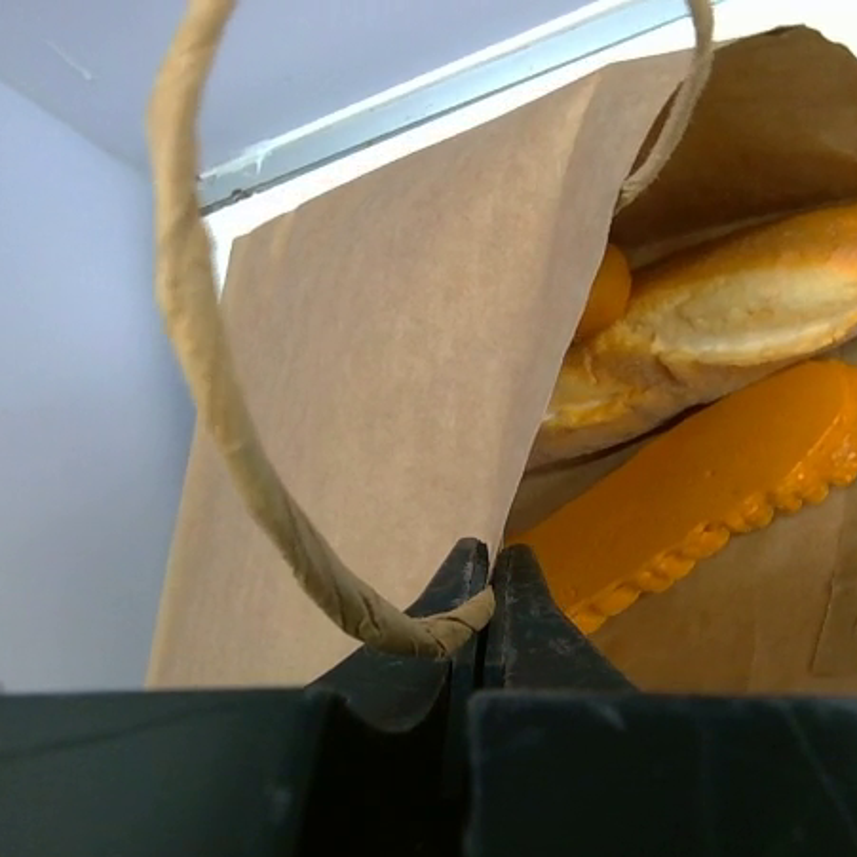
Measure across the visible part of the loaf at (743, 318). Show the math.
Physical size ≈ 5.4 cm
Endpoints: (709, 243), (769, 373)
Apparent size = √((769 - 709)² + (373 - 243)²) = 143 px
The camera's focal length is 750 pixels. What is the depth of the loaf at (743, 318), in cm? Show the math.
Distance = focal length · physical size / apparent size = 750 · 5.4 / 143 = 28.3 cm
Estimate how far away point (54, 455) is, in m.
0.413
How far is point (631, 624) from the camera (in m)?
0.294
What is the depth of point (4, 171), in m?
0.422
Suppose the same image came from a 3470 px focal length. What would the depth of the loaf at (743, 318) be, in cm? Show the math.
Distance = focal length · physical size / apparent size = 3470 · 5.4 / 143 = 131.0 cm
